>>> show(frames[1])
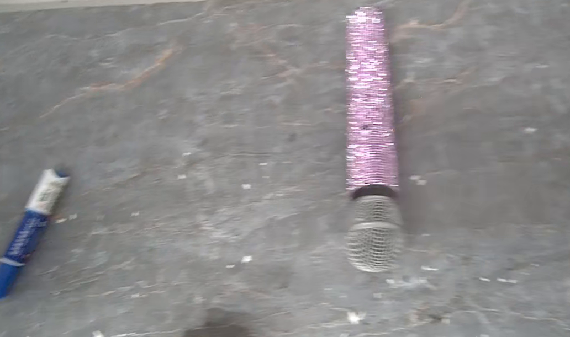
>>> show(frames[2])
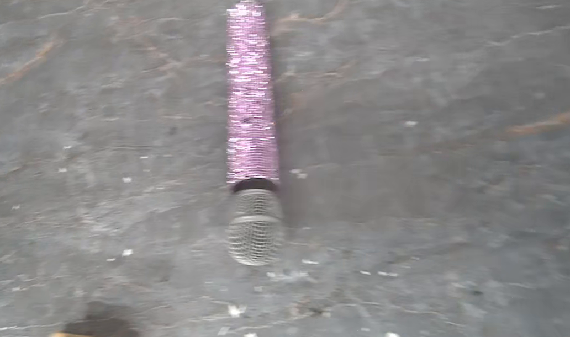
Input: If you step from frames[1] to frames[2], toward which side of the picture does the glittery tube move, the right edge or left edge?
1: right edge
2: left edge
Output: 2
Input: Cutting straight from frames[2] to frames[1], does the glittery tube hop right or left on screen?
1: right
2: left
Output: 1
